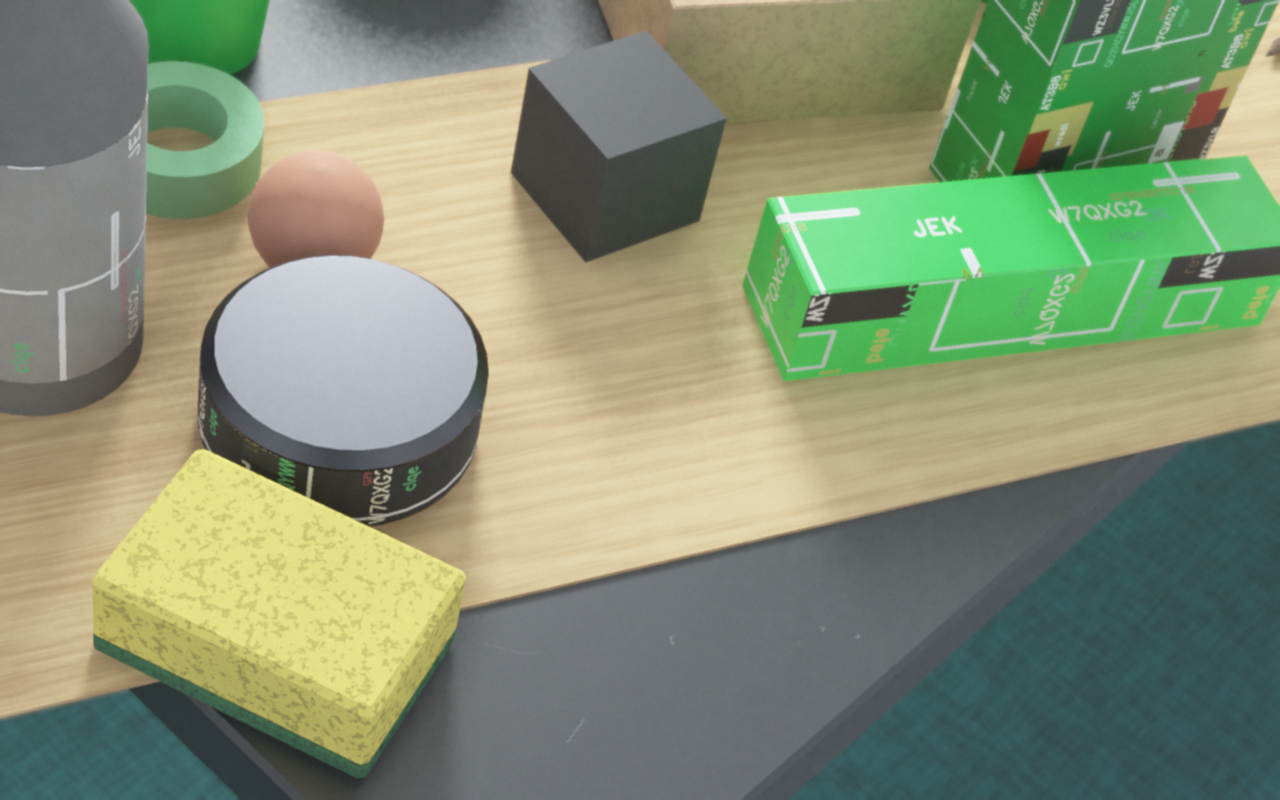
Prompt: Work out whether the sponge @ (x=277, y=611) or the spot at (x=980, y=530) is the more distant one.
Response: The spot at (x=980, y=530), by depth.

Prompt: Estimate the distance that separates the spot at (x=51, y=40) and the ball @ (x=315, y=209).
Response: Roughly 13.1cm.

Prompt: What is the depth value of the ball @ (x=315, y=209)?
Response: Maybe 72.3cm.

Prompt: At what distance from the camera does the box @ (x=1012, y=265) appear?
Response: I'd estimate 75.4cm.

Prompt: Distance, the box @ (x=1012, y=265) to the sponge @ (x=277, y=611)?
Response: approx 26.9cm

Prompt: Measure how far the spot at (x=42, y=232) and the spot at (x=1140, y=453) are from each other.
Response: The distance is about 35.7cm.

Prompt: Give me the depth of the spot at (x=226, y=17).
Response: It's 79.0cm away.

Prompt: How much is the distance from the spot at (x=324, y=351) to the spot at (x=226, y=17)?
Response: The distance is about 15.9cm.

